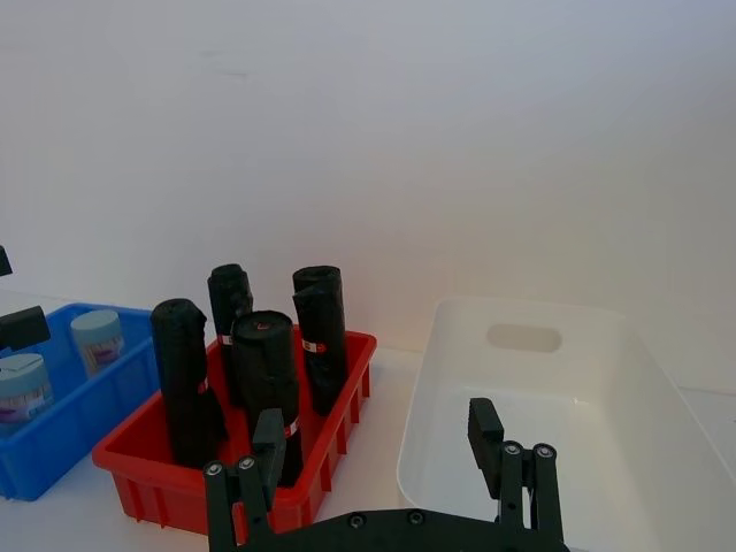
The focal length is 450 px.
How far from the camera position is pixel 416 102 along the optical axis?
504 mm

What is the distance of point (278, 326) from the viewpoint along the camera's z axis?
13.49 inches

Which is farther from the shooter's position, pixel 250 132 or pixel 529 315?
pixel 250 132

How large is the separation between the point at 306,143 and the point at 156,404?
336 millimetres

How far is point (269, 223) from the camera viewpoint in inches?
23.92

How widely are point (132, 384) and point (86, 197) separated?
1.129ft

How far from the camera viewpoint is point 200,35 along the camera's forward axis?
0.54 meters

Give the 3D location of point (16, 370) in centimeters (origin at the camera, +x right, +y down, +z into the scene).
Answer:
(-34.5, 9.3, 44.3)

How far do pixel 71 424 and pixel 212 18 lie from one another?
467 mm

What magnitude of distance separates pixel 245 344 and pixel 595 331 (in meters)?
0.36

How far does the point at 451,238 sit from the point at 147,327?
39.5 cm

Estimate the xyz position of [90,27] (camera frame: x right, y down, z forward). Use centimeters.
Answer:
(-35.3, -32.0, 57.5)

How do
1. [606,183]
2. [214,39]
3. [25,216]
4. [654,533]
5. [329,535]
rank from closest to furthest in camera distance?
[329,535]
[654,533]
[606,183]
[214,39]
[25,216]

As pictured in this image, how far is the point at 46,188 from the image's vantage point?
0.69 m

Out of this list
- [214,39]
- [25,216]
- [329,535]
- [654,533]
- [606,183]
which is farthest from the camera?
[25,216]

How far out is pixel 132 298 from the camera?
723 mm

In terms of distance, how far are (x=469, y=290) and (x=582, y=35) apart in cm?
29.5

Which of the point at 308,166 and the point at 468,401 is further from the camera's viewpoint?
the point at 308,166

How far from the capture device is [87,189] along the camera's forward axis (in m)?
0.67

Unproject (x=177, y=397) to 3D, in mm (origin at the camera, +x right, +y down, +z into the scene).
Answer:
(-160, 102, 382)

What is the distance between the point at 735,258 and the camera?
471mm

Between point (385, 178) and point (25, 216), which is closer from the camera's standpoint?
point (385, 178)

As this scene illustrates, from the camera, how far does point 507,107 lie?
1.576 ft
